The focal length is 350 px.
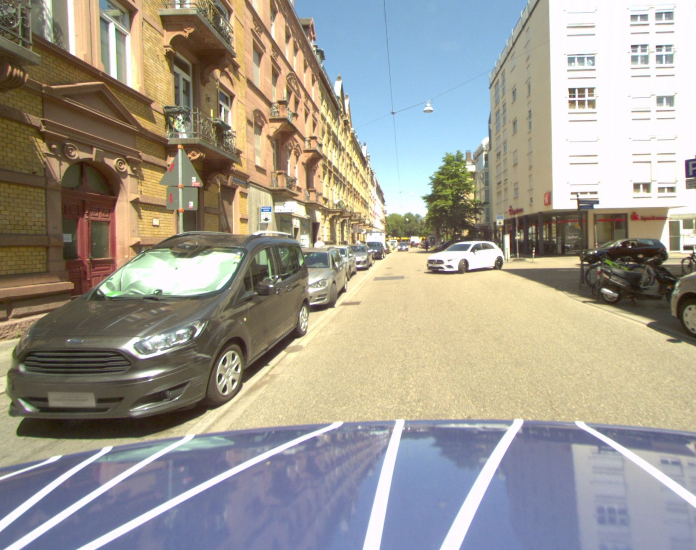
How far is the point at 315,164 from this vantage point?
24.9 m

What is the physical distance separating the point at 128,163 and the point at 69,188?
133 cm

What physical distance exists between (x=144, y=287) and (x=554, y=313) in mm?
7459

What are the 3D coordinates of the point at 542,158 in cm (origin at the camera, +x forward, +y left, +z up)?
(2189, -1351, 798)

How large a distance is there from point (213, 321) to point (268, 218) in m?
12.1

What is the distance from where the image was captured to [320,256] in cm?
959

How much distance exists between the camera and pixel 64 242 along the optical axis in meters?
8.07

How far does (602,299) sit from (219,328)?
918 cm

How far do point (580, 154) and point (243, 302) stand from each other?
23366mm

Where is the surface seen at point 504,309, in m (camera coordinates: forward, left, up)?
(7.82, -3.70, -0.82)

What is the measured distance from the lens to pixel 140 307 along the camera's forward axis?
3.61 meters

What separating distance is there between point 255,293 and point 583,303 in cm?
797

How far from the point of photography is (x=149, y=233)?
9996 millimetres

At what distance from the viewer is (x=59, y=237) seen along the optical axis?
800cm

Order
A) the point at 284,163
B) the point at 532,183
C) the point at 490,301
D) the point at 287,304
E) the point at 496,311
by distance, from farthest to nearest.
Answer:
the point at 532,183 > the point at 284,163 > the point at 490,301 > the point at 496,311 > the point at 287,304

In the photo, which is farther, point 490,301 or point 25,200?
point 490,301

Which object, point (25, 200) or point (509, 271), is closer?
point (25, 200)

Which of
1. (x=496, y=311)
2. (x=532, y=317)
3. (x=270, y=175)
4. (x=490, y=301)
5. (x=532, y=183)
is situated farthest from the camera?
(x=532, y=183)

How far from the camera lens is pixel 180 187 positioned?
692cm

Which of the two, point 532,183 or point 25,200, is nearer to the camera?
point 25,200

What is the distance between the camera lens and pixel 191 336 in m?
3.28

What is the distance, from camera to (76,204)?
829cm

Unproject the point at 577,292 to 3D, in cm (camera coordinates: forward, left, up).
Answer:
(956, -685, -56)
